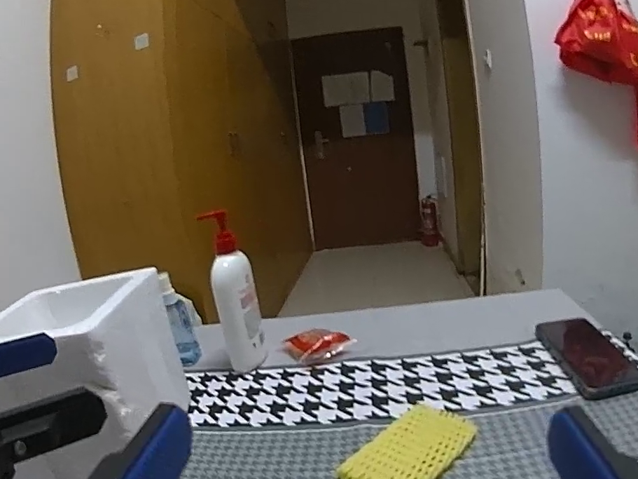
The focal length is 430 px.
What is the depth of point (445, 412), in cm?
37.4
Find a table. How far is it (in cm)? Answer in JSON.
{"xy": [424, 313], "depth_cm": 63.1}
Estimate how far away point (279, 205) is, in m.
2.937
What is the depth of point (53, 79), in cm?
128.3
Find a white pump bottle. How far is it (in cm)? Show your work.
Pixel: (237, 302)
Endpoints: (218, 210), (249, 370)
Apparent size = sqrt((249 - 218)^2 + (370 - 210)^2) = 163 px
Actual size: about 19.8 cm
Distance = focal length * actual size / apparent size = 430 * 19.8 / 163 = 52.2 cm
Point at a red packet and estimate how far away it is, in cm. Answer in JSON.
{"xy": [319, 344], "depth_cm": 51.5}
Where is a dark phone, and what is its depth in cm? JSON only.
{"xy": [589, 358], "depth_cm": 42.6}
